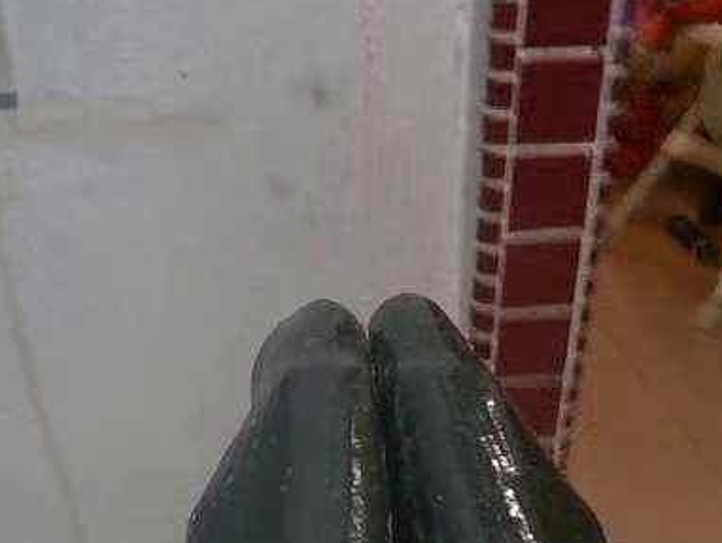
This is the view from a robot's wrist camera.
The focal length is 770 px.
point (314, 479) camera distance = 6.2 centimeters
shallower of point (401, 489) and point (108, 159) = point (401, 489)
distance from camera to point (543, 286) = 46.0 centimeters
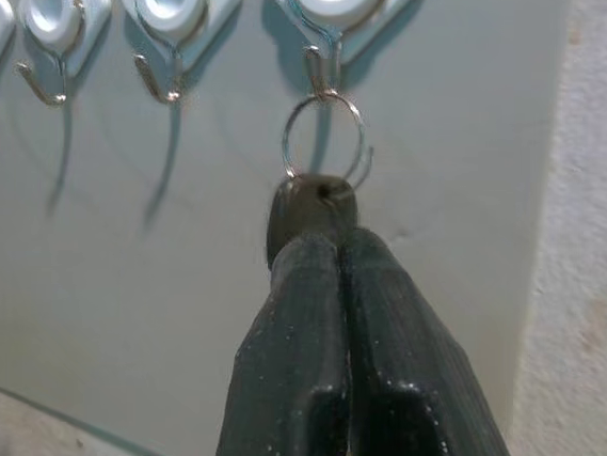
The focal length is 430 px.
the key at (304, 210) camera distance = 12.6 centimeters
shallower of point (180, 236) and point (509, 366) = point (509, 366)
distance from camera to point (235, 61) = 14.4 centimeters
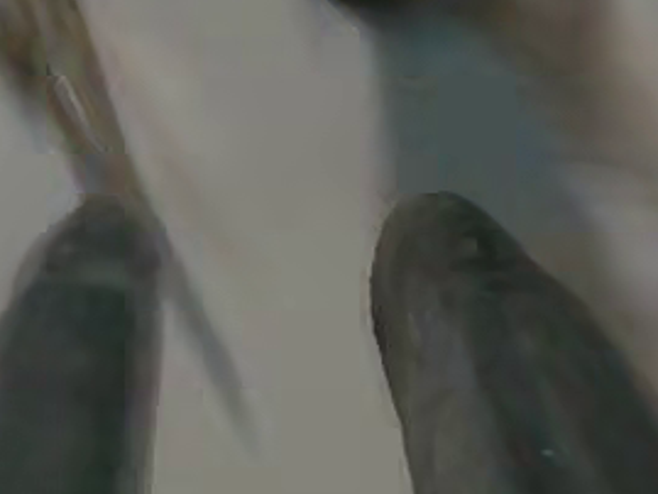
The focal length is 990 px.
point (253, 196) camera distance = 13.7 centimeters
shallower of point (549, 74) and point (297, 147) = point (549, 74)
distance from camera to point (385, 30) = 11.5 centimeters
